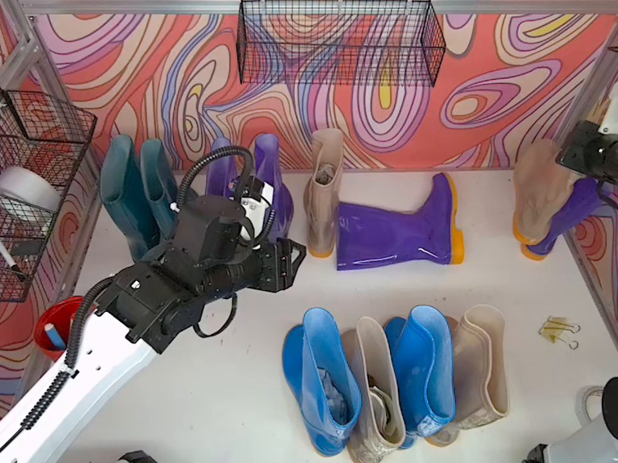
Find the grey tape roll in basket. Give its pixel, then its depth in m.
(26, 184), 0.749 m
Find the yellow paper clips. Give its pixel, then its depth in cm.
(555, 329), 93.1 cm
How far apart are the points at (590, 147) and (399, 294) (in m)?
0.486
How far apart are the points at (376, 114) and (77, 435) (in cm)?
93.7
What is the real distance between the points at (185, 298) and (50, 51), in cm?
79.3
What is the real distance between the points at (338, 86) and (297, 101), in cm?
10.3
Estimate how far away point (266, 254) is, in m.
0.597
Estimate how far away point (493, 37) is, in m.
0.999
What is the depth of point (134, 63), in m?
1.028
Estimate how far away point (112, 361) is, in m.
0.432
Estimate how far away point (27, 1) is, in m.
0.887
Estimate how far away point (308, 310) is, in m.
0.680
